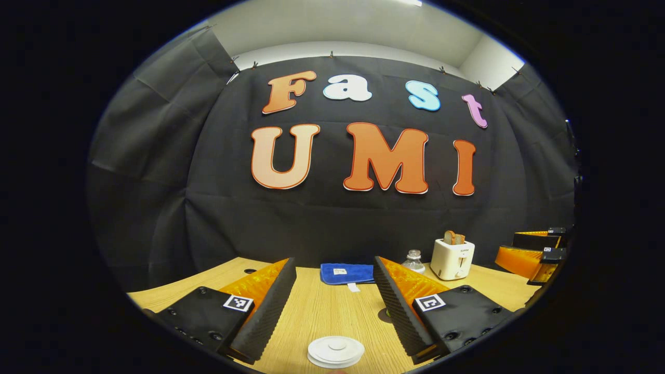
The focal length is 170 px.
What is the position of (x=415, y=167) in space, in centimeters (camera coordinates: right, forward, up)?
(33.4, 61.1, 10.4)

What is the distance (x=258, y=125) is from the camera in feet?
2.20

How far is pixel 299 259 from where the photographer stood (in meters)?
0.65

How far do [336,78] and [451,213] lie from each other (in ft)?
2.92

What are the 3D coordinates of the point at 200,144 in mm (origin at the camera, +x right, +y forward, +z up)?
(-617, 568, 241)

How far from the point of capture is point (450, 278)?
1.293 ft

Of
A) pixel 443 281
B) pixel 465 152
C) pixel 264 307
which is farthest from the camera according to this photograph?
pixel 465 152

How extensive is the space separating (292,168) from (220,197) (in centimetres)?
36.4

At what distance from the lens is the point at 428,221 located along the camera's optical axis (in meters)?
0.58

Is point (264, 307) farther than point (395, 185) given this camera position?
No

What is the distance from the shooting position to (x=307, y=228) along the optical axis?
25.58 inches

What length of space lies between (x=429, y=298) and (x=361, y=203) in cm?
57.9

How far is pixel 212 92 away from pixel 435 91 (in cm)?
124.5

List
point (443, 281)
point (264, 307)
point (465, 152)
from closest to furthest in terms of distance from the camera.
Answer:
point (264, 307)
point (443, 281)
point (465, 152)

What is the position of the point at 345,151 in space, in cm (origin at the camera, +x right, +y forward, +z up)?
(4.9, 65.0, 17.4)

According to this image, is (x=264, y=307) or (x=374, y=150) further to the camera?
(x=374, y=150)

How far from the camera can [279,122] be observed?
0.67m

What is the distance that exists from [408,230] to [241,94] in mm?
1105

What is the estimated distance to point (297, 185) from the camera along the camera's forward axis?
25.71 inches

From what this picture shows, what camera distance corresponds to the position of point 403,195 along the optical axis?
61.5 centimetres

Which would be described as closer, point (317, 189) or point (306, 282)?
point (306, 282)

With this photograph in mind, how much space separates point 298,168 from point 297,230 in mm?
286

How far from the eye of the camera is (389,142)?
2.114ft
